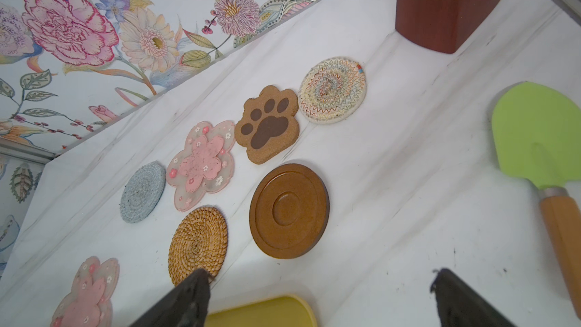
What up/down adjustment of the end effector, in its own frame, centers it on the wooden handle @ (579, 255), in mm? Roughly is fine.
Down: 45 mm.
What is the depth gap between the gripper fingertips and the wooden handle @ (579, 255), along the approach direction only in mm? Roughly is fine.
49 mm.
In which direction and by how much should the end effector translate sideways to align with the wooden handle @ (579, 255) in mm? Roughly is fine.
Right: 183 mm.
